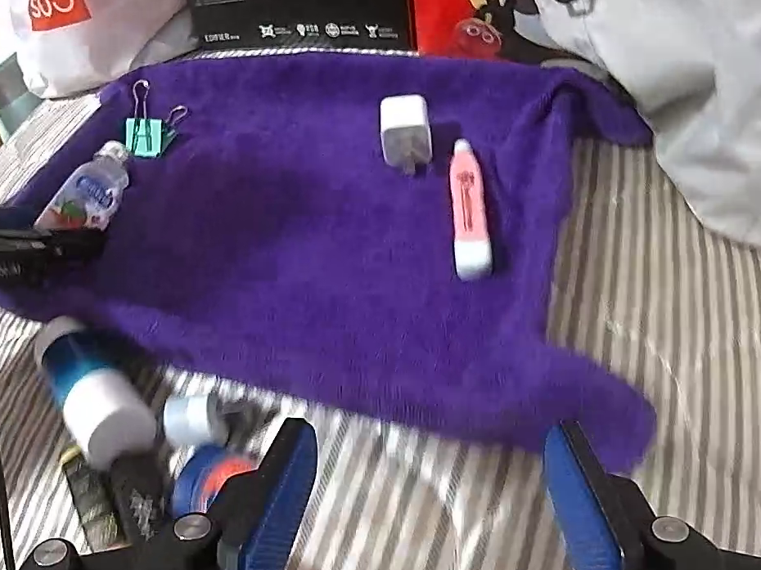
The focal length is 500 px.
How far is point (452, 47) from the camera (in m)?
0.324
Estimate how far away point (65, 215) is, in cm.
23.4
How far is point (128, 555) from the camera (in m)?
0.067
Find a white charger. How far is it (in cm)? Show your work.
Pixel: (405, 130)
Opposite edges: (379, 136), (431, 131)
Size in the image = √((431 − 379)² + (136 − 131)²) = 52 px
Real size ≈ 2.7 cm
Distance = focal length × real size / size in the image = 500 × 2.7 / 52 = 26.0 cm
